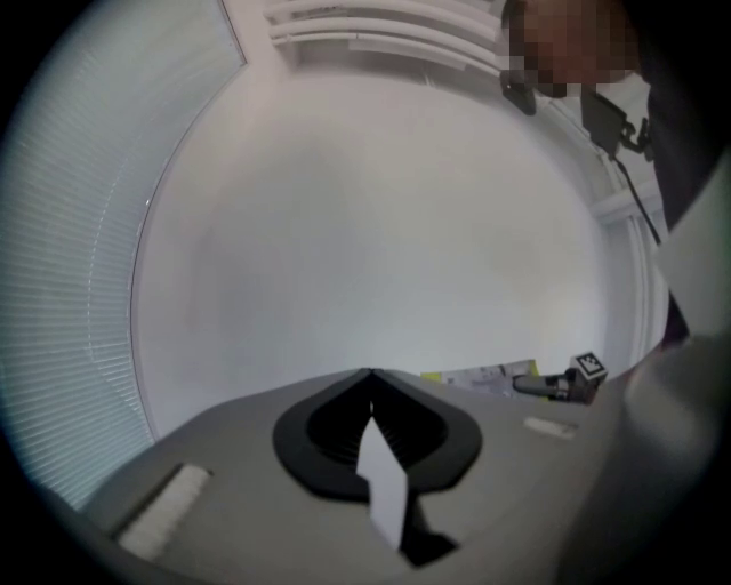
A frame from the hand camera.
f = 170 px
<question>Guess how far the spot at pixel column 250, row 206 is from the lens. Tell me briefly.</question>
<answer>Close to 0.65 metres.</answer>
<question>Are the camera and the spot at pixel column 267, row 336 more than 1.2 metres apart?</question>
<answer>Nope</answer>
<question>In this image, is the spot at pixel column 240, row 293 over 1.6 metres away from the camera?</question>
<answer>Nope</answer>
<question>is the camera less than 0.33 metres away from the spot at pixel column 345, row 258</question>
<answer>Nope</answer>
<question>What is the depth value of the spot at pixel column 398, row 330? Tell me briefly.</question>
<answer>0.70 metres, roughly.</answer>
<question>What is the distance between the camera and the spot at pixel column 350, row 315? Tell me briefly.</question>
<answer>Somewhere near 0.69 metres.</answer>
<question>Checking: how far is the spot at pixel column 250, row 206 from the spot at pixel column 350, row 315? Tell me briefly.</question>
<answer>Just about 0.66 metres.</answer>
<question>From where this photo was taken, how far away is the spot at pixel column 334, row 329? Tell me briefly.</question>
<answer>Around 0.69 metres.</answer>
